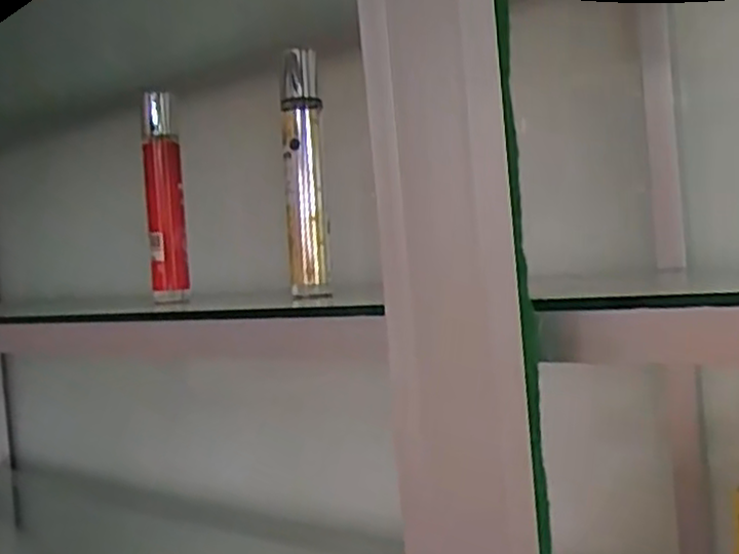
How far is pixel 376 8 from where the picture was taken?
29.8 cm

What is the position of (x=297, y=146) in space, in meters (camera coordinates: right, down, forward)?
(-0.048, -0.087, 0.514)

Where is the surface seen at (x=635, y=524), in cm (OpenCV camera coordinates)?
(18.9, 17.6, 54.8)

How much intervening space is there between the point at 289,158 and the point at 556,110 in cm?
17.9

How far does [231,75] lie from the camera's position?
93.8 cm

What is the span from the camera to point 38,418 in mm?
1029

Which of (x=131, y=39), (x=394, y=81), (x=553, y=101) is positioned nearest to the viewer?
(x=394, y=81)

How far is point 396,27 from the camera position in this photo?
294 mm

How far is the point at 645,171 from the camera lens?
1.746 ft

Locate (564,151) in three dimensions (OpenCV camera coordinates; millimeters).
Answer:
(127, -82, 506)

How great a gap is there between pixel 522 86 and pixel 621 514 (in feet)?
1.00

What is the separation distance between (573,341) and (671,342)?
7.1cm

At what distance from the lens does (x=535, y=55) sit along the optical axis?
0.51 m

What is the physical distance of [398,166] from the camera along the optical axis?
11.84 inches

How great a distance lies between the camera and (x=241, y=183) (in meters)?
0.97

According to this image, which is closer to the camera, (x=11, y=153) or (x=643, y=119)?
(x=643, y=119)

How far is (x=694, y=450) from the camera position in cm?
54.5

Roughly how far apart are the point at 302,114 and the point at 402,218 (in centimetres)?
23.9

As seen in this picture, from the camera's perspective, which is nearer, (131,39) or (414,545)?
(414,545)

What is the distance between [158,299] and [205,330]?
510mm

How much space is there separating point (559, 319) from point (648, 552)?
0.18m

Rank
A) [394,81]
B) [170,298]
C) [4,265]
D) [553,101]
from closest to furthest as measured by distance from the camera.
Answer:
[394,81]
[553,101]
[170,298]
[4,265]

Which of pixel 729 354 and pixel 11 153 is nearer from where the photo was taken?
pixel 729 354
